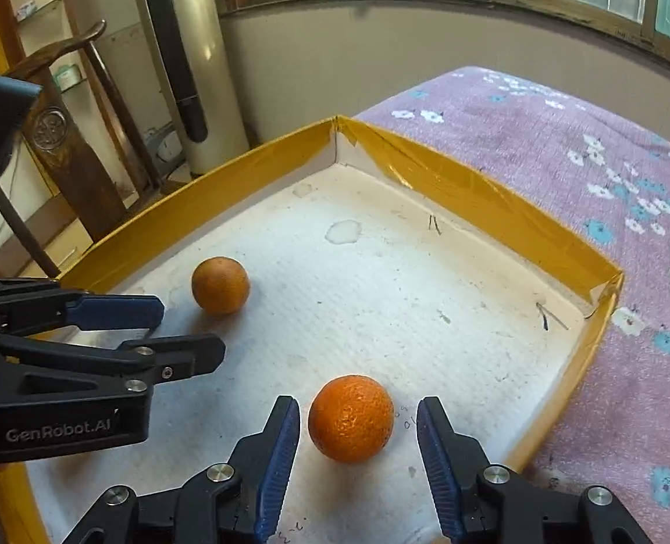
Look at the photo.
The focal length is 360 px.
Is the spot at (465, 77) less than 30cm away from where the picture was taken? No
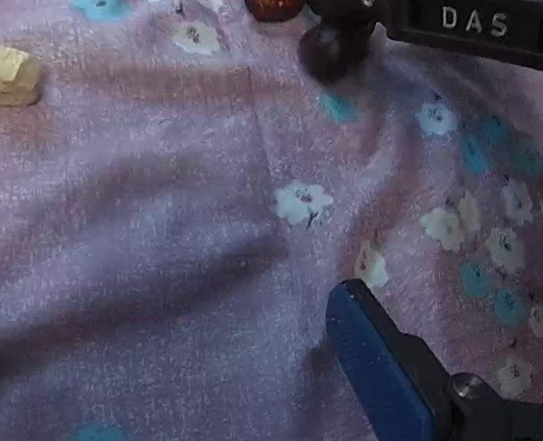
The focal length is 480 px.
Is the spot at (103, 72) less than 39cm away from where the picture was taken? Yes
